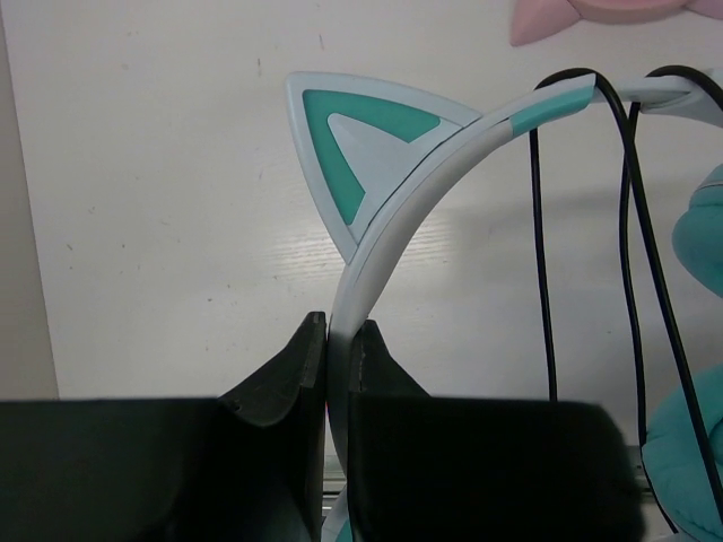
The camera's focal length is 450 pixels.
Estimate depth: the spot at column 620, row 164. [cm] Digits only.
34.2
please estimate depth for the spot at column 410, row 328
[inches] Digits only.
15.4
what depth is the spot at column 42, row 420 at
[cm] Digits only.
3.3
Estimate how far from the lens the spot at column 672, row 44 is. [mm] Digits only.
329
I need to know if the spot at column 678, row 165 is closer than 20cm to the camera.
No.
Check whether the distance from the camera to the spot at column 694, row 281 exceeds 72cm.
No.
